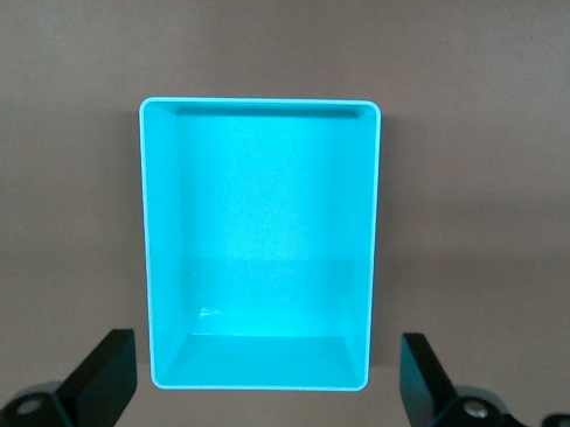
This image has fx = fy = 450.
Along the gripper's pointing direction, how far is the fingertip plane from the turquoise bin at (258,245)? (in cm)
40.4

State the lateral offset of the turquoise bin with respect to the gripper tips. (in cm)
left by 4.0

